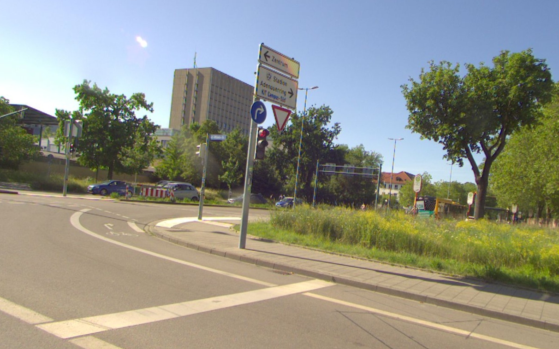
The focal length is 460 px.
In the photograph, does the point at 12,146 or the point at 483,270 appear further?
the point at 12,146

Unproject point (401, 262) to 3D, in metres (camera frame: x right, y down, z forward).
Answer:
(3.26, 2.25, 11.88)

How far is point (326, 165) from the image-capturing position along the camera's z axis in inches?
2925

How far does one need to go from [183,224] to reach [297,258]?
717 centimetres

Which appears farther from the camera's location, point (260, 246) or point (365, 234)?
point (365, 234)

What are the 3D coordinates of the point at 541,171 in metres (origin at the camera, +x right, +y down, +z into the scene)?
(24.21, -0.28, 41.35)

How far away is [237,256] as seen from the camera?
11049 mm

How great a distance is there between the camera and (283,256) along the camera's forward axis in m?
11.5

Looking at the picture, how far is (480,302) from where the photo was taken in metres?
8.38

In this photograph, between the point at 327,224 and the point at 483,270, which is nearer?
the point at 483,270

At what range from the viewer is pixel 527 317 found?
760 centimetres

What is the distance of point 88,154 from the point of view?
168 ft

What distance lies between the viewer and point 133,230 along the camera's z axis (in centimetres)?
1453

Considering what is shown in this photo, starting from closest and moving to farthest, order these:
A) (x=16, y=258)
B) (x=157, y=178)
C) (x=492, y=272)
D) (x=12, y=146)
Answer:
(x=16, y=258), (x=492, y=272), (x=12, y=146), (x=157, y=178)

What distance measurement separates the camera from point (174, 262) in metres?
9.68

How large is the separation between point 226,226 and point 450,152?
48.0 feet

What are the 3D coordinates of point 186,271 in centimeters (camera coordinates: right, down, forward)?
(-178, 180, 867)

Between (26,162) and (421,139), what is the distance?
41744 millimetres

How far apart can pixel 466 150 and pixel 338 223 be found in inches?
580

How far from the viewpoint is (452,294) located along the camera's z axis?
8.89 meters

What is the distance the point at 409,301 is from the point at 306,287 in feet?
6.41

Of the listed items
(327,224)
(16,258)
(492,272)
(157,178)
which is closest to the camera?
(16,258)

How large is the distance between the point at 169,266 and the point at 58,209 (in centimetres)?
1041
